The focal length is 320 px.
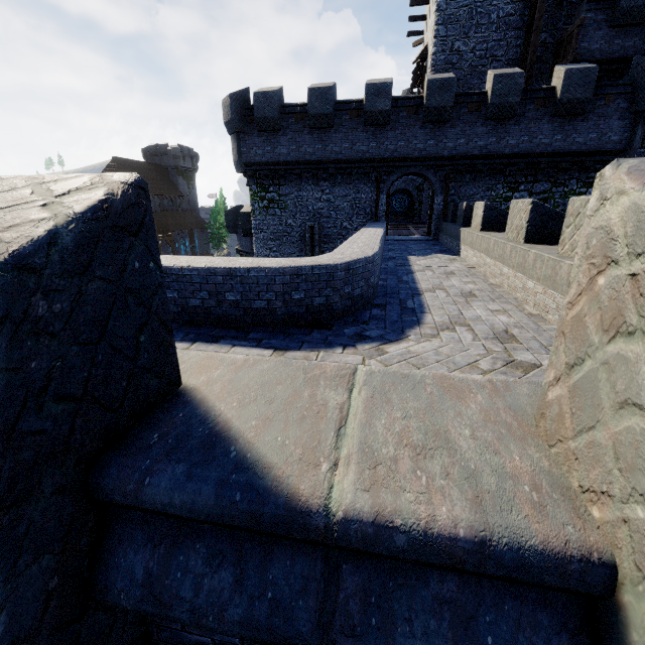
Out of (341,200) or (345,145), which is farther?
(341,200)

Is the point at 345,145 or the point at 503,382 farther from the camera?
the point at 345,145

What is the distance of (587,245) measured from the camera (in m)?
1.06

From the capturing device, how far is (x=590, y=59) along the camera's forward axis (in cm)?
1670

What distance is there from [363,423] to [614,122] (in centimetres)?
2187

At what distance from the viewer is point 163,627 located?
4.83ft

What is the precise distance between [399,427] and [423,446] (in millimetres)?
131

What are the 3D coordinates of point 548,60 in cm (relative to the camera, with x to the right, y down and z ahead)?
(1319, -1524, 1880)

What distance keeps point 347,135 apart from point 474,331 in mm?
16178

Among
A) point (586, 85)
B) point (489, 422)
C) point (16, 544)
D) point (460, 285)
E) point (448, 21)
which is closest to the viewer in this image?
point (16, 544)

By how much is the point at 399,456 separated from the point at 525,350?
165 inches

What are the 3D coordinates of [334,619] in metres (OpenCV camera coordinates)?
(0.04, 0.94, 1.02)

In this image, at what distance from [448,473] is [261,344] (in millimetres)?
3895

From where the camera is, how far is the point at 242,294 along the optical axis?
5250 mm

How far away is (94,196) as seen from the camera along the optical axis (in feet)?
3.77

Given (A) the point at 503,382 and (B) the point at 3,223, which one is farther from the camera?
(A) the point at 503,382

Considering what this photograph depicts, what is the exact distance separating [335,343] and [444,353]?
1.54 metres

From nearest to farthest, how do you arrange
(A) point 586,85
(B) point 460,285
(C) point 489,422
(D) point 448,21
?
1. (C) point 489,422
2. (B) point 460,285
3. (A) point 586,85
4. (D) point 448,21

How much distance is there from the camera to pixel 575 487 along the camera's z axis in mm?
1033

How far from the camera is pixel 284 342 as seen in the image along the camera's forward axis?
4797 millimetres

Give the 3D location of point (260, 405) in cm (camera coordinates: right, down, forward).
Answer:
(-28, 38, 148)

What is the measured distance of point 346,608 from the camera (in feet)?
3.35

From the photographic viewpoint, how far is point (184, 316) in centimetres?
555
